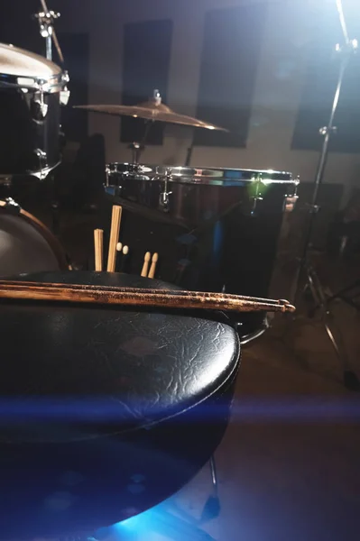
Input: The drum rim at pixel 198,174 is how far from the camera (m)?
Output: Roughly 0.939 metres.
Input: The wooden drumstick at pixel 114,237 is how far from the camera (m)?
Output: Roughly 1.058 metres.
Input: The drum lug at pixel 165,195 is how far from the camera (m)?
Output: Roughly 0.956 metres.
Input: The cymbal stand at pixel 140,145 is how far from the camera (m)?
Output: Roughly 1.238 metres.
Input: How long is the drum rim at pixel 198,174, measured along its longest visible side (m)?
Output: Roughly 0.378 metres.
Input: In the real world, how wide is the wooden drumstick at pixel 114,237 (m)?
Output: Roughly 0.018 metres.
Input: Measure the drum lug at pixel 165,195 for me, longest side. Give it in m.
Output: Roughly 0.081 metres.
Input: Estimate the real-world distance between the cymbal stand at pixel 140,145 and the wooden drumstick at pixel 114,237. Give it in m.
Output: Roughly 0.309 metres.
